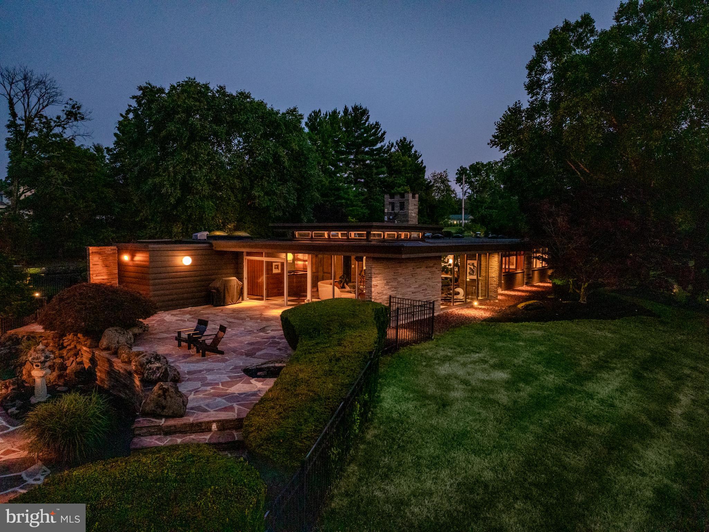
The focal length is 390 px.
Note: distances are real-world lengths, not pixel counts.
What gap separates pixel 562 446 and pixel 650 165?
48.8 ft

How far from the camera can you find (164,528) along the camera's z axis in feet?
8.30

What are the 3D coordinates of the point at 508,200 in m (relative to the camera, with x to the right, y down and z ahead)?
(11.40, -4.89, 28.76)

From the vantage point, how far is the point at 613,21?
57.3ft

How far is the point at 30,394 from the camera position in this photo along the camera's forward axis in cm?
803

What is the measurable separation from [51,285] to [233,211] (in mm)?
12808

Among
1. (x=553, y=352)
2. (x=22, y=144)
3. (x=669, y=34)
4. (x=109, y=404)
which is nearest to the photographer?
(x=109, y=404)

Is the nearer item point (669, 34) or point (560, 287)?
point (669, 34)

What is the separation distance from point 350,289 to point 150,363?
341 inches

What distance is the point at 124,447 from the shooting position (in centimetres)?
592

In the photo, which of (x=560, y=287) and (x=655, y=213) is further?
(x=560, y=287)

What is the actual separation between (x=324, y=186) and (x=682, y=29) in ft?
90.9

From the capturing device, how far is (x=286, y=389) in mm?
5071

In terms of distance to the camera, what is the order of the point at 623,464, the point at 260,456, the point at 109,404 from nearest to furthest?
the point at 260,456
the point at 623,464
the point at 109,404

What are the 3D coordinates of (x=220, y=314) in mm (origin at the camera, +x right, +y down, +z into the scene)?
(-4840, 1750, 14016)

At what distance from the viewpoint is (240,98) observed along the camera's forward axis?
85.4 ft

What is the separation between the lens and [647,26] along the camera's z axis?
15.6m

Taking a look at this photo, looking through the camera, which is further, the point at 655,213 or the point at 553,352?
the point at 655,213

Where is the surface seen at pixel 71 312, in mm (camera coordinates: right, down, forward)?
(-6834, 1113, 9391)

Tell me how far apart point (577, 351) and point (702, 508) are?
6238mm

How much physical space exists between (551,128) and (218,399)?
61.1 feet

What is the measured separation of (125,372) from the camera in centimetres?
777

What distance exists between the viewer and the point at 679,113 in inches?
583
